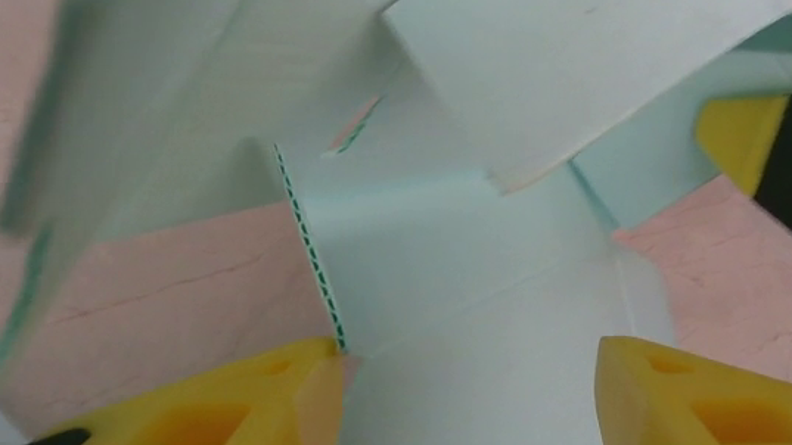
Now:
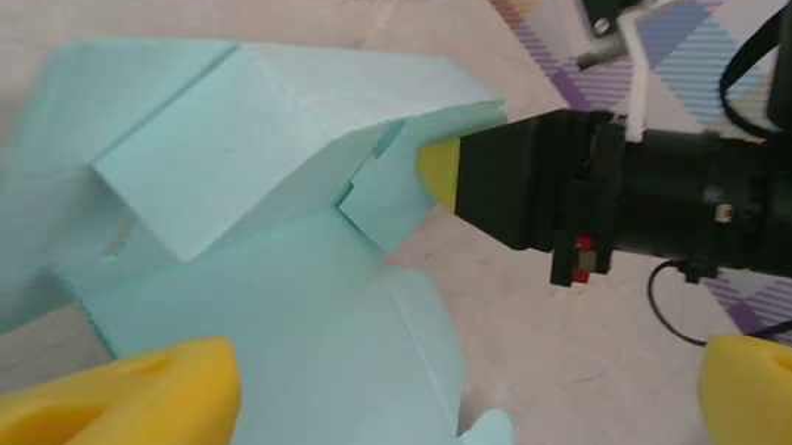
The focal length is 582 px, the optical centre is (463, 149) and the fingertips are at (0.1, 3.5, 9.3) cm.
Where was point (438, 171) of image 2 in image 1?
[732, 137]
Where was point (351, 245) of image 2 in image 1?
[578, 207]
